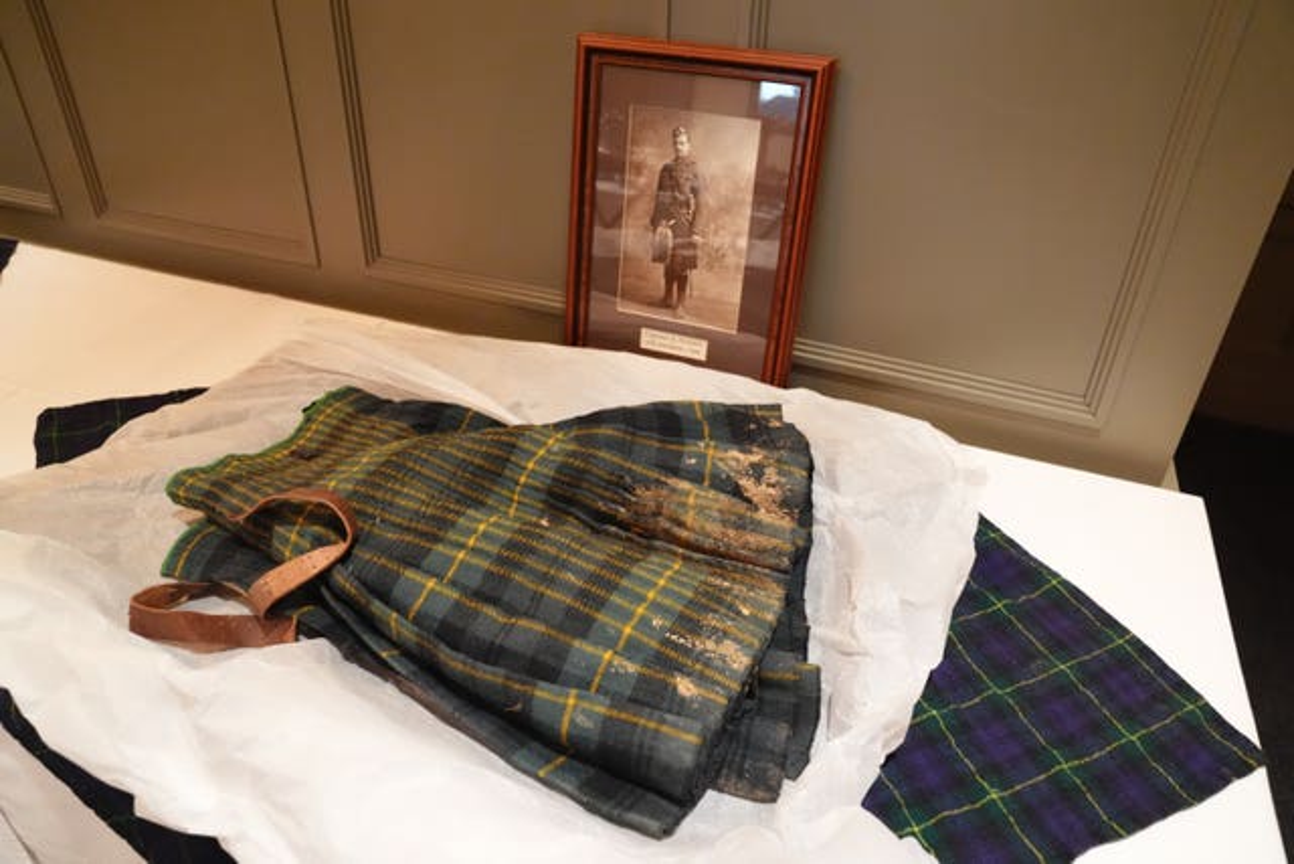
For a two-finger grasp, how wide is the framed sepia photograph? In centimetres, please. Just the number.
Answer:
27.1
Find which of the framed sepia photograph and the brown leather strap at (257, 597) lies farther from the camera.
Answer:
framed sepia photograph
